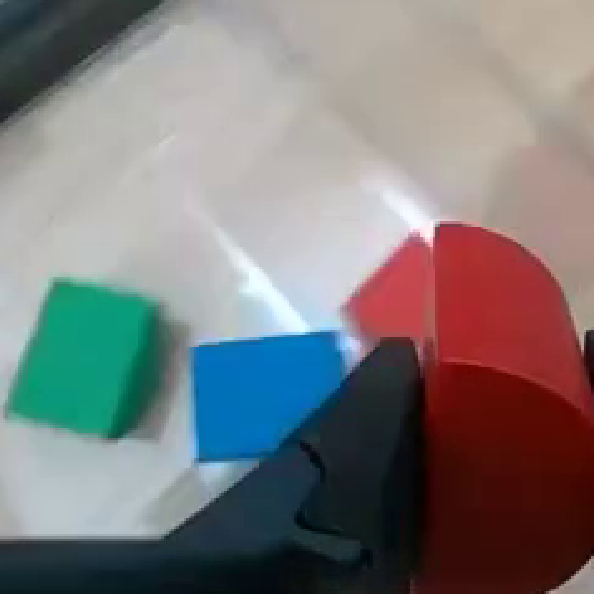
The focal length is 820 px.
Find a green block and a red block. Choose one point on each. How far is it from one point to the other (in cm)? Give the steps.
Green block: at (89, 366), depth ≈ 20.7 cm
Red block: at (514, 439), depth ≈ 8.4 cm
Difference across the image ≈ 9.3 cm
Depth difference = 20.7 - 8.4 = 12.3 cm
Straight-line distance = √(difference across the image² + depth difference²) = √(9.3² + 12.3²) = 15.4 cm
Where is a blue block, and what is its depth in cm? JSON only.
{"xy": [263, 378], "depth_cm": 20.7}
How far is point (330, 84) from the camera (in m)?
0.25
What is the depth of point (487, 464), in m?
0.09
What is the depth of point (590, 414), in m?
0.08
